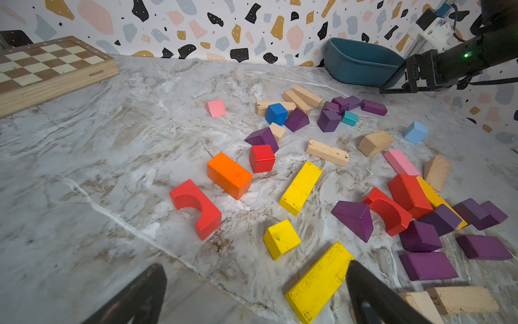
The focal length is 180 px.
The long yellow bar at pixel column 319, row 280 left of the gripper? no
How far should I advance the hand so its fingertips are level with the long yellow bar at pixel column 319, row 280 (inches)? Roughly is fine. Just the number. 2
